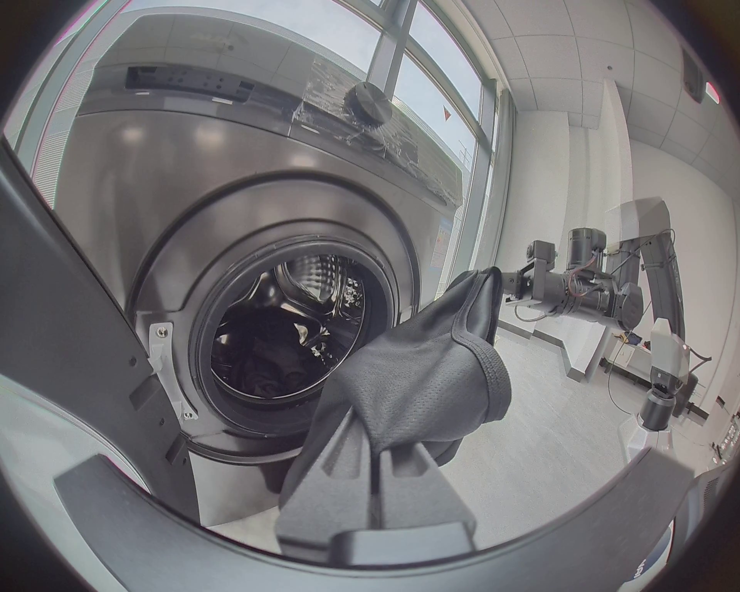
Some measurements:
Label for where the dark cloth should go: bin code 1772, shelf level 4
(1) Does the spot at x=504, y=348 sit beyond the 700 millimetres mark from the camera? (yes/no)
Solution: yes
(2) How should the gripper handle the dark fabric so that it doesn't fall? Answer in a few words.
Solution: Keep a firm grip on it
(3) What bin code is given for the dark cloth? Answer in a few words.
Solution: Bin code 1772
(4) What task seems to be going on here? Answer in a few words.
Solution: Robot handling laundry
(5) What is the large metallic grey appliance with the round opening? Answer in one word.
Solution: Washer
